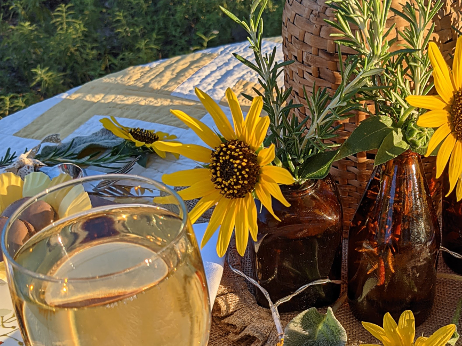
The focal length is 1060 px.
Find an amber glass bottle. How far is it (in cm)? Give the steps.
Location: (393, 244)
Opposite edges: (381, 322), (406, 151)
Apparent span = √((406 - 381)² + (322 - 151)²) = 173 px
Real span ≈ 11.7 cm
Distance from the camera = focal length · real span / apparent span = 1060 · 11.7 / 173 = 71.7 cm
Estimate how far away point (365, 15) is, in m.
0.65
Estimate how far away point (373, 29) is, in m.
0.66
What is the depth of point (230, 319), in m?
0.74
